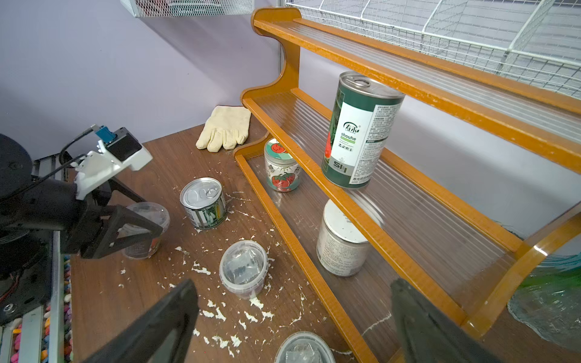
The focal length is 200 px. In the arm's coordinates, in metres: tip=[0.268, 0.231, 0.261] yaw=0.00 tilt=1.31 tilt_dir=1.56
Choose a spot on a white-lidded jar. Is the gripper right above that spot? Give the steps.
White-lidded jar: at (342, 248)
Going straight down, the gripper lands: below the image
Error right in the image ≈ 0.077 m
Error up in the image ≈ 0.115 m
Image right, in the arm's axes = (cos(yaw), sin(yaw)) = (cos(0.00), sin(0.00)) = (1.000, 0.000)
Image up, in the arm's axes = (-sin(yaw), cos(yaw)) = (0.000, 1.000)
Move = error right × image right + error up × image up = 0.077 × (1.000, 0.000) + 0.115 × (0.000, 1.000) = (0.077, 0.115) m
Goal = tip + move = (0.268, 0.231) + (0.077, 0.115) = (0.345, 0.346) m
Length of the move = √(0.077² + 0.115²) = 0.138 m
Lined up (within 0.02 m)? 0.138 ≥ 0.02, so no
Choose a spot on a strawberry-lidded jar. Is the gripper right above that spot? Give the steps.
Strawberry-lidded jar: at (281, 169)
Going straight down, the gripper lands: below the image
Error right in the image ≈ -0.018 m
Error up in the image ≈ 0.285 m
Image right, in the arm's axes = (cos(yaw), sin(yaw)) = (cos(0.00), sin(0.00)) = (1.000, 0.000)
Image up, in the arm's axes = (-sin(yaw), cos(yaw)) = (0.000, 1.000)
Move = error right × image right + error up × image up = -0.018 × (1.000, 0.000) + 0.285 × (0.000, 1.000) = (-0.018, 0.285) m
Goal = tip + move = (0.268, 0.231) + (-0.018, 0.285) = (0.250, 0.516) m
Length of the move = √((-0.018)² + 0.285²) = 0.286 m
Lined up (within 0.02 m)? 0.286 ≥ 0.02, so no
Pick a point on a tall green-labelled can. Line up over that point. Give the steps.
Tall green-labelled can: at (361, 132)
Going straight down, the gripper lands: below the image
Error right in the image ≈ 0.075 m
Error up in the image ≈ 0.161 m
Image right, in the arm's axes = (cos(yaw), sin(yaw)) = (cos(0.00), sin(0.00)) = (1.000, 0.000)
Image up, in the arm's axes = (-sin(yaw), cos(yaw)) = (0.000, 1.000)
Move = error right × image right + error up × image up = 0.075 × (1.000, 0.000) + 0.161 × (0.000, 1.000) = (0.075, 0.161) m
Goal = tip + move = (0.268, 0.231) + (0.075, 0.161) = (0.343, 0.392) m
Length of the move = √(0.075² + 0.161²) = 0.178 m
Lined up before the move (within 0.02 m)? 0.178 ≥ 0.02, so no
